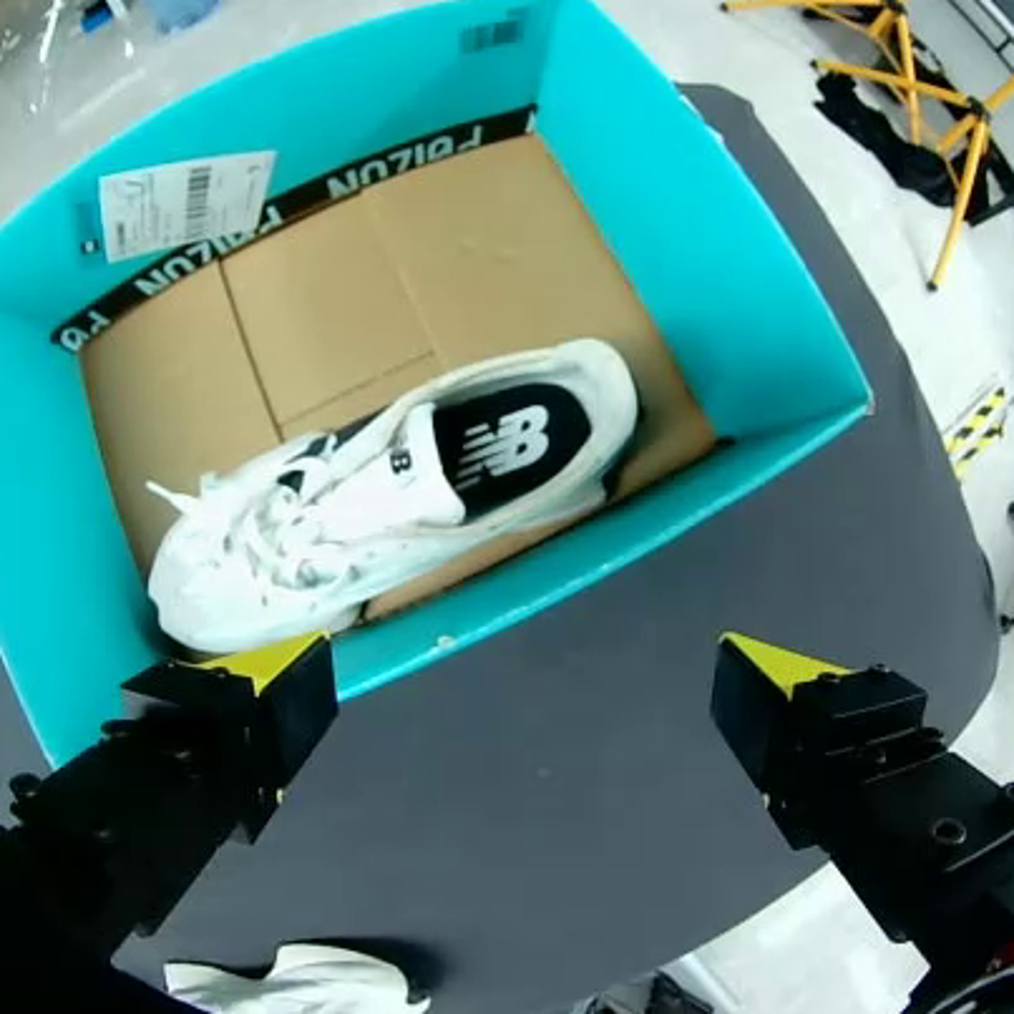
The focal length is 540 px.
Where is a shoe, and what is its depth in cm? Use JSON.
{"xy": [280, 552], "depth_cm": 22.7}
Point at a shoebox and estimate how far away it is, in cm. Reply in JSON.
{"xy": [514, 189], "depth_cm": 34.9}
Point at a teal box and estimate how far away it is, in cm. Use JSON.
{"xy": [733, 300], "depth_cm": 25.5}
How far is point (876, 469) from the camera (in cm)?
36.4
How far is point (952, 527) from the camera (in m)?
0.369
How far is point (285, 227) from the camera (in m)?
0.328
